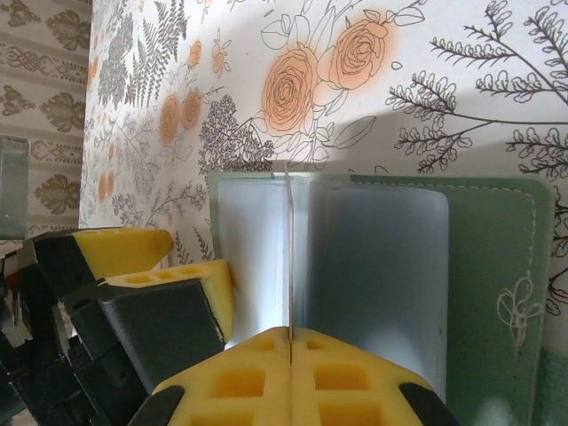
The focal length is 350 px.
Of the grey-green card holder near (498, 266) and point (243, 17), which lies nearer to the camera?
the grey-green card holder near (498, 266)
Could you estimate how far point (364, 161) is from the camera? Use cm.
~12.8 cm
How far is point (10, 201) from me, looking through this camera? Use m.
~0.135 m
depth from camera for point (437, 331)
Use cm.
~9.6 cm
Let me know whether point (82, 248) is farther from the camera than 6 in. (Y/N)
Y
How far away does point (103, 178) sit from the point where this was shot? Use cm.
~43.5 cm
